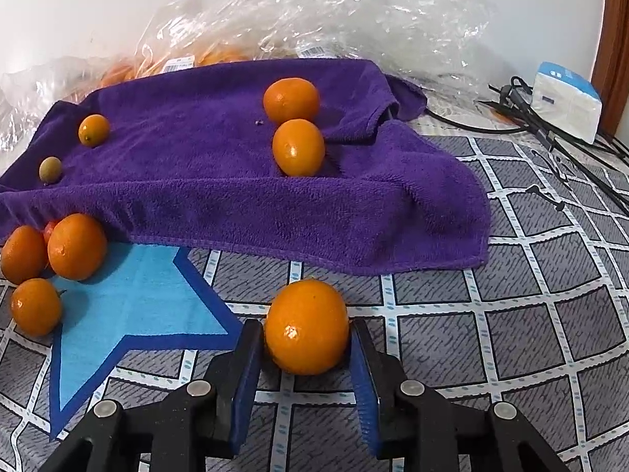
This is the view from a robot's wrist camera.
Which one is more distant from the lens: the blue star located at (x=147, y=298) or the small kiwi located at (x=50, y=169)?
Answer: The small kiwi.
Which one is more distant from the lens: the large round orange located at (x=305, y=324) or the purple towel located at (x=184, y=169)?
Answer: The purple towel.
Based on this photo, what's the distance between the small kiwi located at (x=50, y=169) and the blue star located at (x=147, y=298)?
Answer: 0.185 m.
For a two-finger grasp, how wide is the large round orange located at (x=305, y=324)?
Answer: 0.030 m.
